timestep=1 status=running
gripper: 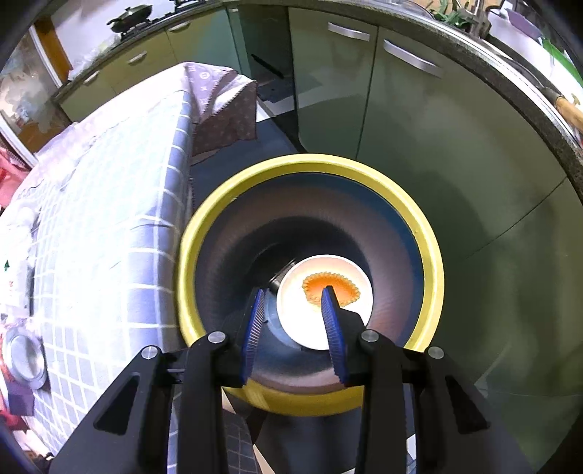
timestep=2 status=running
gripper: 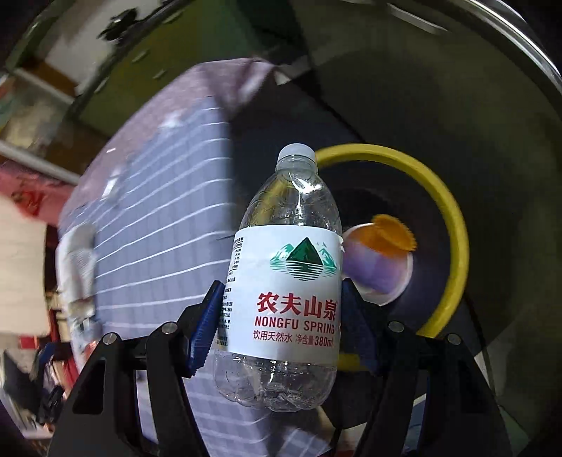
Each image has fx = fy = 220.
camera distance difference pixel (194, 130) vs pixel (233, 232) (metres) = 0.035
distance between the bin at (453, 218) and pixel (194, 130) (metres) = 0.325
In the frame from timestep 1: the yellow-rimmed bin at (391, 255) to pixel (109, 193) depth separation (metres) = 0.064
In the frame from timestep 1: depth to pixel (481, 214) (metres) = 0.284
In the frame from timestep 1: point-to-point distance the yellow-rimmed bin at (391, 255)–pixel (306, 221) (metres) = 0.109
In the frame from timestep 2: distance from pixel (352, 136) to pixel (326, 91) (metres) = 0.245
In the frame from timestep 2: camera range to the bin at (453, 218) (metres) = 0.172
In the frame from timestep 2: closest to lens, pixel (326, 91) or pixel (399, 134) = pixel (399, 134)
